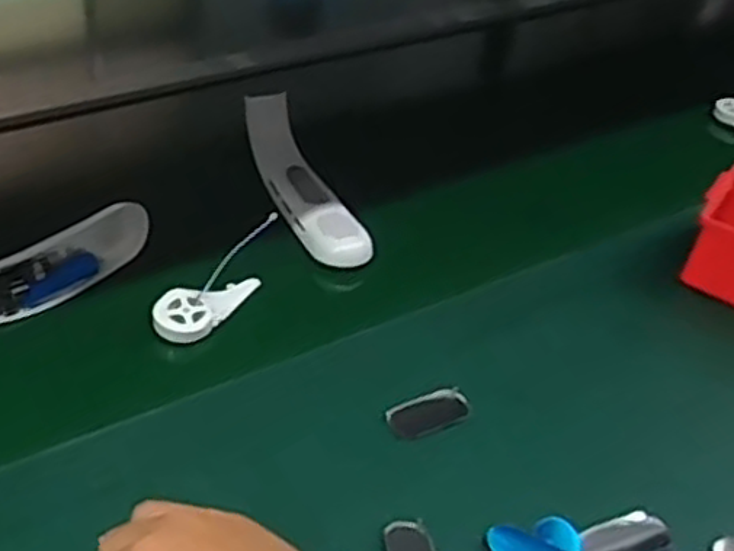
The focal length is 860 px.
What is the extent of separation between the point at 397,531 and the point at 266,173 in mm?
365

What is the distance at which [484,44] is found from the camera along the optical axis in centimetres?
178.3

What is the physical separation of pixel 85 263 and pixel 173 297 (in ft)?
0.254

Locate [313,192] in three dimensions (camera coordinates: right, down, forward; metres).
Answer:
(-0.051, -0.075, 0.763)

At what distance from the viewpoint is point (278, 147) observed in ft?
2.561

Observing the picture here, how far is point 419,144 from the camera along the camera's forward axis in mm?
1939

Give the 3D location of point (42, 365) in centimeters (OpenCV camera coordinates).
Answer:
(-28.4, 7.9, 72.8)

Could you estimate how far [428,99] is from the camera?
6.149ft

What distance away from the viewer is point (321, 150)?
1970 mm

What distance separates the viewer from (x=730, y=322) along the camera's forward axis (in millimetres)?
726

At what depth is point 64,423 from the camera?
0.731m

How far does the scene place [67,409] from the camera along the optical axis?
28.85 inches

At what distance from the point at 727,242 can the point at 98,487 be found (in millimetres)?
479

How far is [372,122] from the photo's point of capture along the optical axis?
6.286 feet

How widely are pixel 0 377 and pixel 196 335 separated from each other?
0.718ft

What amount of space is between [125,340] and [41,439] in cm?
10.9

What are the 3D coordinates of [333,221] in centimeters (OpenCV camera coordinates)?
(-3.1, -4.7, 72.2)
